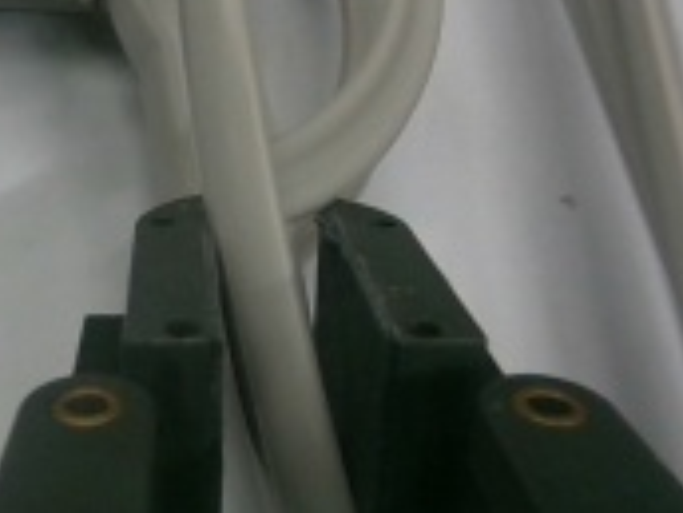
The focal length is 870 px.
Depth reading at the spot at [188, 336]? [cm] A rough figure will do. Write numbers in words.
Eight centimetres.
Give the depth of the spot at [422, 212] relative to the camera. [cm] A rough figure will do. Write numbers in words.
Seventeen centimetres.
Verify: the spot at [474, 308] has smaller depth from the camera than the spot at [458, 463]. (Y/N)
N.
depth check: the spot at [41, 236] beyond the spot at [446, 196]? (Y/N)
N.
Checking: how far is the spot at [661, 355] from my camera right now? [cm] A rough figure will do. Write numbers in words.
Eighteen centimetres.
